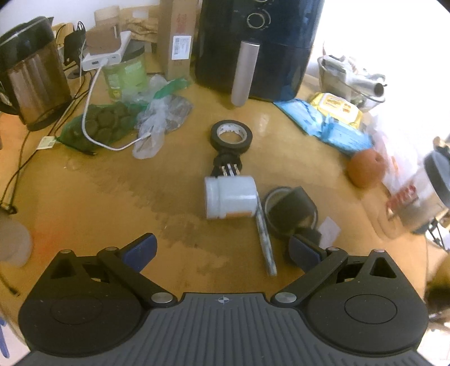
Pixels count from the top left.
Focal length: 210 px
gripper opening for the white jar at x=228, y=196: 6.3cm.
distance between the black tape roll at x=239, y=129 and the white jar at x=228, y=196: 16.6cm.
